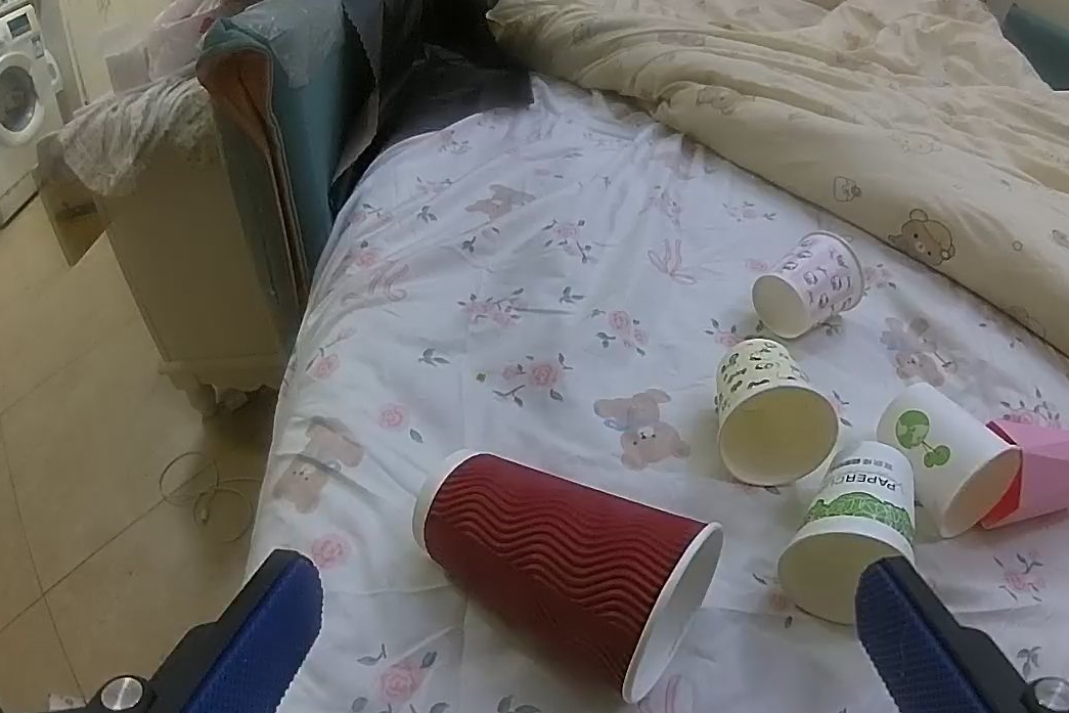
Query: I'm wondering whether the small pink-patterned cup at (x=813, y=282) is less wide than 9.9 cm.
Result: Yes.
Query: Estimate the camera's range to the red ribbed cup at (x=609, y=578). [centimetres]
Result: 23.1 cm or so.
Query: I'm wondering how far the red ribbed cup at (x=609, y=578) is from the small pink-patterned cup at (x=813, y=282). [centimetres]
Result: approx 29.5 cm
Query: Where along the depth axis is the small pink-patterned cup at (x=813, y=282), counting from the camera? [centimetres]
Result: Depth: 43.5 cm.
